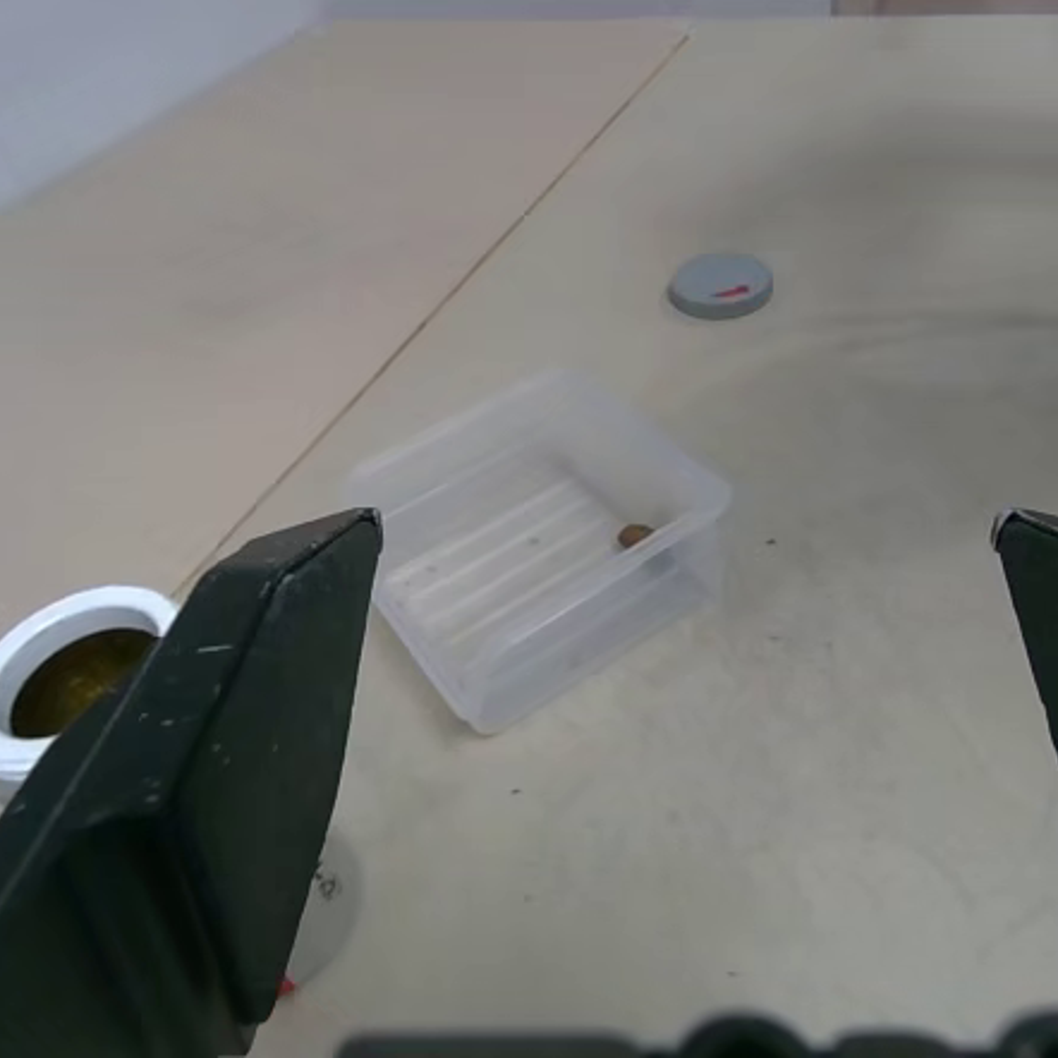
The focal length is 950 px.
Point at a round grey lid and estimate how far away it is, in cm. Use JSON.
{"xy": [721, 286], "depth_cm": 41.8}
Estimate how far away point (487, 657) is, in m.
0.264
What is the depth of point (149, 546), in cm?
34.2
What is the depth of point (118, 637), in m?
0.193
